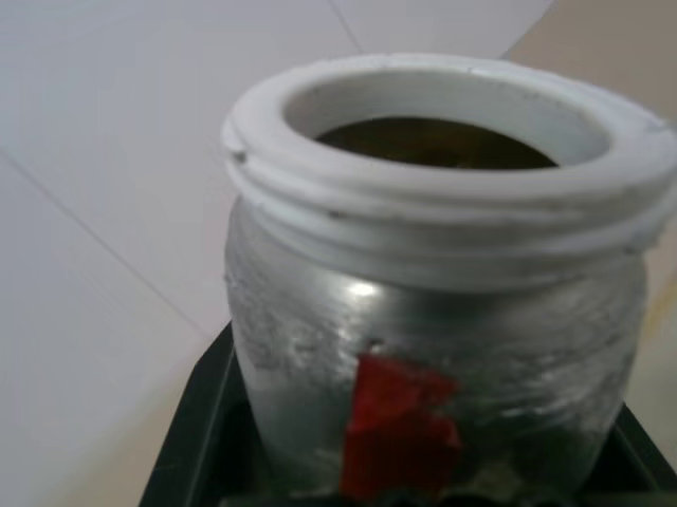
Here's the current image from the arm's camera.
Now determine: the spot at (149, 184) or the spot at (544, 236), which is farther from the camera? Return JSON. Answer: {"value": "spot at (149, 184)"}
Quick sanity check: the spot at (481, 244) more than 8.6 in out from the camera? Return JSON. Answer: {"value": false}
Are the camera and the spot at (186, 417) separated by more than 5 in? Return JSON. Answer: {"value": false}
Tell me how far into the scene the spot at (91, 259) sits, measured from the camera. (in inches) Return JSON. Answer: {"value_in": 16.0}
